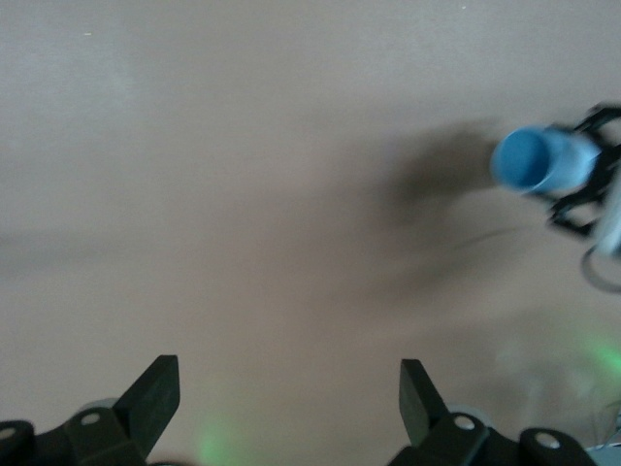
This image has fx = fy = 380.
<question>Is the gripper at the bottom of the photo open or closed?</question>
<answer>The gripper is open, with a wide gap between its two black fingers.</answer>
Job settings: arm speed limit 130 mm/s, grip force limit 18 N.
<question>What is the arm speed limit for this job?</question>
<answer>130 mm/s</answer>
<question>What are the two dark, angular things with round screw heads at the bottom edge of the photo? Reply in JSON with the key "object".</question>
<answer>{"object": "gripper fingers"}</answer>
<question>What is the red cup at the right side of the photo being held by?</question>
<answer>The cup is blue, not red, and it's held by a black gripper-like part.</answer>
<question>Could you tell me how far to the left or right the cup at (540, 160) is from the fingers? (Unit: millimetres)</question>
<answer>270 millimeters right</answer>
